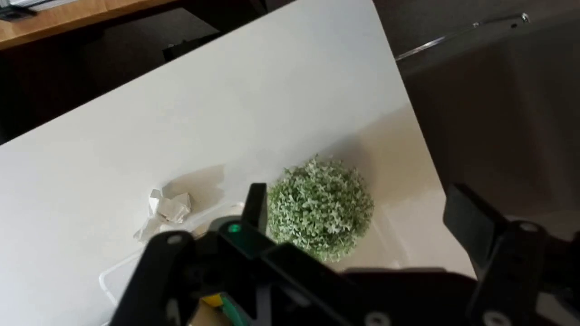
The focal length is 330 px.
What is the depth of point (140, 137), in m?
0.453
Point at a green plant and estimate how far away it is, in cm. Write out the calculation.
Pixel: (321, 205)
Edge pixels: (271, 186), (368, 226)
Apparent size = √((368 − 271)² + (226 − 186)²) = 105 px
True size ≈ 11.6 cm
Depth = focal length × true size / apparent size = 330 × 11.6 / 105 = 36.5 cm
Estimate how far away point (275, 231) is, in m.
0.372
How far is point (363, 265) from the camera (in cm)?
47.1
